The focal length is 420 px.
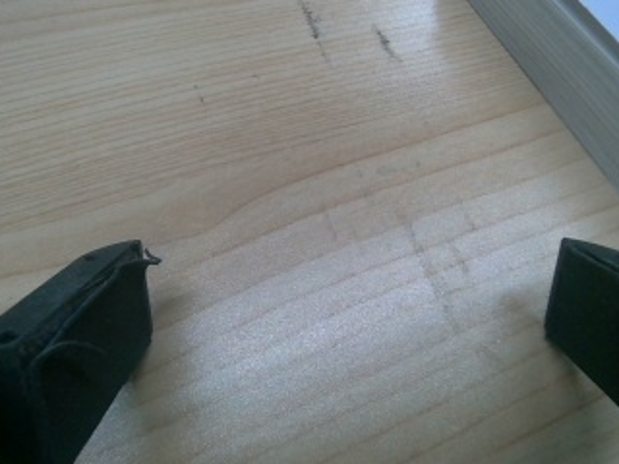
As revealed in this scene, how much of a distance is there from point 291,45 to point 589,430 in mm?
132

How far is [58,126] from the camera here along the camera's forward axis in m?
0.12

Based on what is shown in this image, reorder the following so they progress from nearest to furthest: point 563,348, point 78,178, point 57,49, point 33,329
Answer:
1. point 33,329
2. point 563,348
3. point 78,178
4. point 57,49

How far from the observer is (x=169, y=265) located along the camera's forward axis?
104mm

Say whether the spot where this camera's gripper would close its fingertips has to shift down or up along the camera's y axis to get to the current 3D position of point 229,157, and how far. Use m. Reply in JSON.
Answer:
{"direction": "up", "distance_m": 0.028}

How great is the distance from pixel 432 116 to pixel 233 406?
9.6 centimetres

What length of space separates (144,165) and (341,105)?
0.06m

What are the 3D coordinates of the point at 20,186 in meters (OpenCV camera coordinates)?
(-0.080, -0.013, 0.114)

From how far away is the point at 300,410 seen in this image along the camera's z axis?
3.52 inches

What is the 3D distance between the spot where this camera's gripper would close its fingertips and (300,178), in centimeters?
2.4

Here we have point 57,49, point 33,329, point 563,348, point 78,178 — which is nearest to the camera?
point 33,329

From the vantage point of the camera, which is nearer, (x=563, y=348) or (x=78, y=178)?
(x=563, y=348)

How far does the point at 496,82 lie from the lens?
132 millimetres

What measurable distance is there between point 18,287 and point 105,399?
0.05 m

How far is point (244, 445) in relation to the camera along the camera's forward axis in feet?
0.28

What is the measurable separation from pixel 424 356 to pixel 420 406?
0.035 feet

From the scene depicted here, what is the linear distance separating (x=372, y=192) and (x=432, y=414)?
5.6 centimetres

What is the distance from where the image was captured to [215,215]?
11.0 cm

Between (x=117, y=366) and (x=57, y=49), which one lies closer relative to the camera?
(x=117, y=366)

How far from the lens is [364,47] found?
0.454 feet

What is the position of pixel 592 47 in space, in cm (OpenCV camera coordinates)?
(7.4, -4.8, 10.9)

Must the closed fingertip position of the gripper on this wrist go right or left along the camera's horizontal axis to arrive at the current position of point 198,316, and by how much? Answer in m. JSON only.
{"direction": "left", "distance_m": 0.035}

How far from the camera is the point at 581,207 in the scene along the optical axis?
0.368 ft

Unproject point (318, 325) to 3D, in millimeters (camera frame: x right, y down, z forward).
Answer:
(2, 22, 98)

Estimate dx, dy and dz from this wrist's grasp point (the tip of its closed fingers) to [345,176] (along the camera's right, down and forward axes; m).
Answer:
(0.001, -0.022, 0.003)

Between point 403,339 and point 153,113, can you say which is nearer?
point 403,339

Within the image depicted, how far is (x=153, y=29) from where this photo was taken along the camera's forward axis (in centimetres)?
14.2
